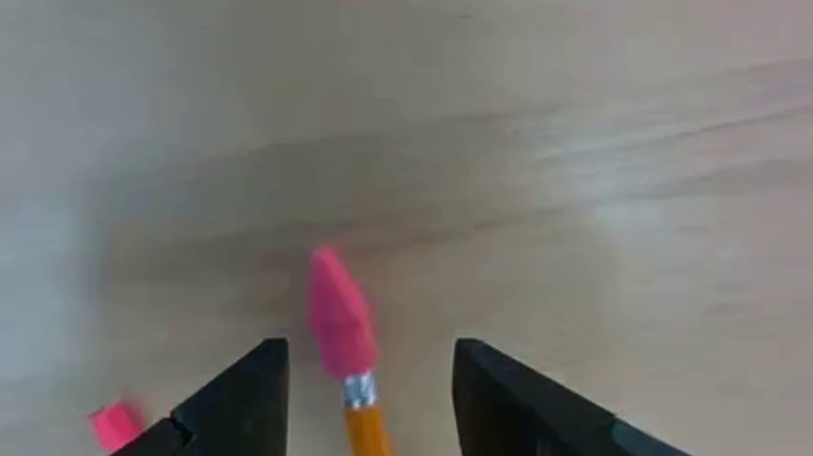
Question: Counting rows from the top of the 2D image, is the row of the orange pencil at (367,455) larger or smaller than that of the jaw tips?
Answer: larger

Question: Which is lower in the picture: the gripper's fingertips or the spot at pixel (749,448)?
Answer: the spot at pixel (749,448)

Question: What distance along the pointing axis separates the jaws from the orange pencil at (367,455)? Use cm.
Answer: 1.2 cm

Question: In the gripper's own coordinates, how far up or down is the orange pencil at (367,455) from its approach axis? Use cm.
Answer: 2.7 cm down

